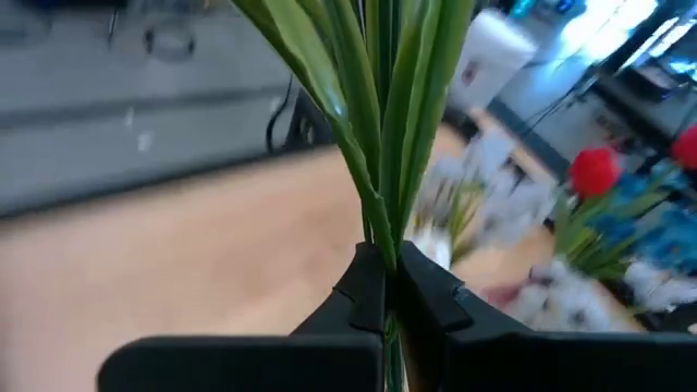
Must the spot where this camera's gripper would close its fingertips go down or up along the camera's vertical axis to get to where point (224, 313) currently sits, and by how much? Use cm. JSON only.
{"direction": "down", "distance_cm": 11.7}

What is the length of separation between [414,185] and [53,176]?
1564 millimetres

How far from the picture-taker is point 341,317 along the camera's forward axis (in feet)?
0.201

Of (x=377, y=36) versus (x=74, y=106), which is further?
(x=74, y=106)

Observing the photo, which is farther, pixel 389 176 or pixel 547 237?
pixel 547 237

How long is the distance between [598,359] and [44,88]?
196.6cm

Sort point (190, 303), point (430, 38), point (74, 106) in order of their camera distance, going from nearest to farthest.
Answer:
point (430, 38)
point (190, 303)
point (74, 106)

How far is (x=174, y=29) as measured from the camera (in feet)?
6.472

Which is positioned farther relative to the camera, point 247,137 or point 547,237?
point 247,137

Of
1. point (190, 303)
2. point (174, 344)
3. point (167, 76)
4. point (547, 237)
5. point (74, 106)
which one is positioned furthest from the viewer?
point (167, 76)

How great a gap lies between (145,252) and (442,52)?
0.447m

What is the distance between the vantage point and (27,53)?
59.68 inches

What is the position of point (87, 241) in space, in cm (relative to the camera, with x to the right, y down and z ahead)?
(-31.1, 4.9, 41.1)

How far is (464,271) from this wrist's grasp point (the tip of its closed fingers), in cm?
52.0

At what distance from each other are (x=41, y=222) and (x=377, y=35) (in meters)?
0.487

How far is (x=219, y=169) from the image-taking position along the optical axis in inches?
20.93

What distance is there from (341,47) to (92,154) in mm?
1602

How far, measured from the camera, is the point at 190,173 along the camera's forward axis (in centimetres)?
51.0

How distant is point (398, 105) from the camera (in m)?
0.092

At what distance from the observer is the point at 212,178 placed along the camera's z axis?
522 mm

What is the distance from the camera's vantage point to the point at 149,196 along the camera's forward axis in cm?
47.0

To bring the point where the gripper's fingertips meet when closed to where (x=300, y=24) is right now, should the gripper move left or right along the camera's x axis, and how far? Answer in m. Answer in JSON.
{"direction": "left", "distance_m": 0.023}

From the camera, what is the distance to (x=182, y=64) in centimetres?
182.7

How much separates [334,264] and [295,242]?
6.5 centimetres

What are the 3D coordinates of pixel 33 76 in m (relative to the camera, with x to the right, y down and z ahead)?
(-1.328, -0.513, 1.458)

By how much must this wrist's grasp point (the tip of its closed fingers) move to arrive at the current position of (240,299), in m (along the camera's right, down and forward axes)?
(-0.148, 0.105, 0.326)

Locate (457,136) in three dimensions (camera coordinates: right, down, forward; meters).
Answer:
(0.249, -0.147, 0.822)
